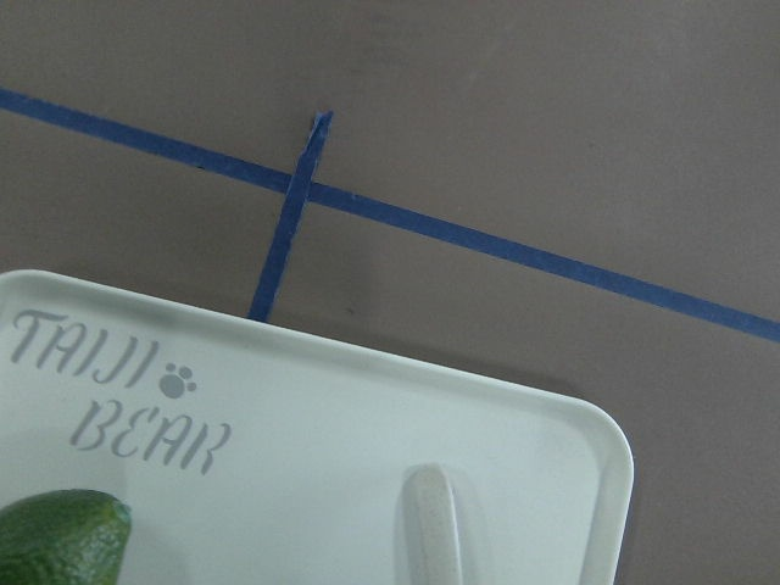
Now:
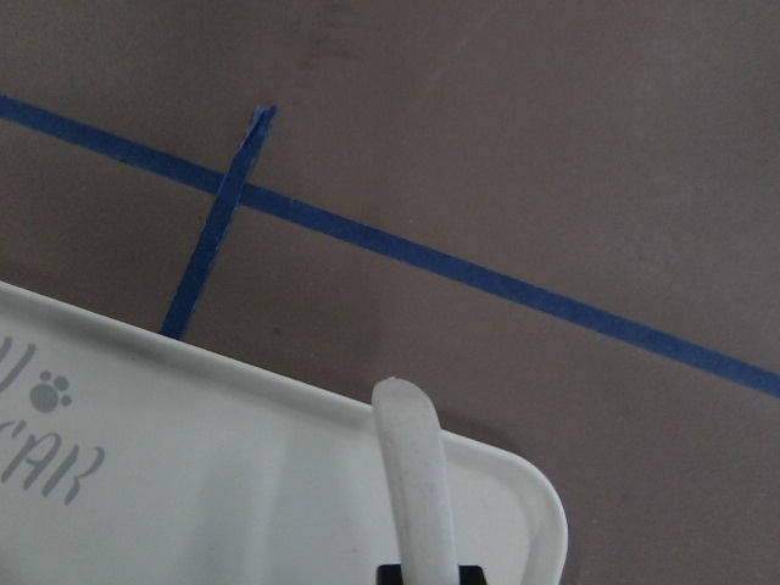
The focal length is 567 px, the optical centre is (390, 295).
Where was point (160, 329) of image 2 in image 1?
[248, 317]
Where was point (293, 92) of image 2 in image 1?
[346, 95]
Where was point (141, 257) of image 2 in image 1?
[225, 254]
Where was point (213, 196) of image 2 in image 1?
[284, 195]
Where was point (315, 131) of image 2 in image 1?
[368, 130]
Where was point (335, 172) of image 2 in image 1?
[390, 167]
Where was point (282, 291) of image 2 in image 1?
[351, 277]
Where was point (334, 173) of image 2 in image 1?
[389, 168]
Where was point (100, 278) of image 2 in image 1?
[190, 275]
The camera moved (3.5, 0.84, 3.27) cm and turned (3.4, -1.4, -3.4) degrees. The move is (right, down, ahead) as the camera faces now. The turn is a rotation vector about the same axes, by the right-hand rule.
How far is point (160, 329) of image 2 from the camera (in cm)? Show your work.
Match in image 1: (248, 317)
Lens distortion: small
With the camera's turn undone = (248, 317) rotated by (-3.4, 1.4, 3.4) degrees = (260, 343)
Disparity in x = 260 - 160 = 100 px
Pixels from centre = 260 - 390 = -130 px
Depth = (focal length × move right - pixels from centre × move ahead) / disparity = (567 × 3.5 - (-130) × 3.27) / 100 = (1984.5 - (-425.1)) / 100 = 2409.6 / 100 = 24.1 cm
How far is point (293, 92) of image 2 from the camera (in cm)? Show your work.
Match in image 1: (346, 95)
Lens distortion: small
With the camera's turn undone = (346, 95) rotated by (-3.4, 1.4, 3.4) degrees = (371, 131)
Disparity in x = 371 - 293 = 78 px
Pixels from centre = 371 - 390 = -19 px
Depth = (focal length × move right - pixels from centre × move ahead) / disparity = (567 × 3.5 - (-19) × 3.27) / 78 = (1984.5 - (-62.13)) / 78 = 2046.63 / 78 = 26.2 cm
